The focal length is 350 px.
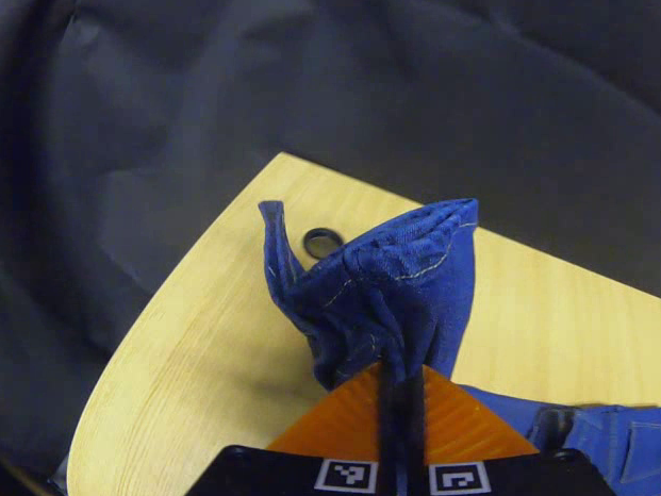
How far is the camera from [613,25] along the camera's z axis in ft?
0.532

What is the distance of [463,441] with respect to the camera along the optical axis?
82 millimetres

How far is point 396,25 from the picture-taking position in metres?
0.288

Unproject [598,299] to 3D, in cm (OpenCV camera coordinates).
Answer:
(51.1, 12.7, 50.5)

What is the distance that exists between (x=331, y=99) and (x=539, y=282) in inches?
19.02

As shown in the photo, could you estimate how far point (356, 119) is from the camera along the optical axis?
436 mm

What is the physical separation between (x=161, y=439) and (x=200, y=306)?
0.203 meters

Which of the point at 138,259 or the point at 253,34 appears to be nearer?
the point at 253,34

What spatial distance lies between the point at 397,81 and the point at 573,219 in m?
0.335

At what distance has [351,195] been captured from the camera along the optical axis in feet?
1.739

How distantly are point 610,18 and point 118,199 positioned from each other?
0.793m

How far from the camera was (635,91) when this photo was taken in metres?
0.210

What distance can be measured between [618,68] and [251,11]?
0.438 meters

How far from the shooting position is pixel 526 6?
0.197m

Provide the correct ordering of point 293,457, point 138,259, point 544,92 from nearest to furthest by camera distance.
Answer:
point 293,457 → point 544,92 → point 138,259

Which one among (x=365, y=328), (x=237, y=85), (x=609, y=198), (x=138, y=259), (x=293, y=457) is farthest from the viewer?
(x=138, y=259)

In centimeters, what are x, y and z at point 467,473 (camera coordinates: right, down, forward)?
(2.9, 6.5, 6.2)

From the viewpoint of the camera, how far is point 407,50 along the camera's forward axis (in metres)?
0.309

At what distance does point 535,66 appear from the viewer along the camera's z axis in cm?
24.8

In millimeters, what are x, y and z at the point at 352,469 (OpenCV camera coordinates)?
(2, 63, 69)

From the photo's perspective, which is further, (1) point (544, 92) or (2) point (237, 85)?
(2) point (237, 85)

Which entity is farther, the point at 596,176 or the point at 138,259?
the point at 138,259

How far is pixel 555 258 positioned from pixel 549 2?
0.466 meters
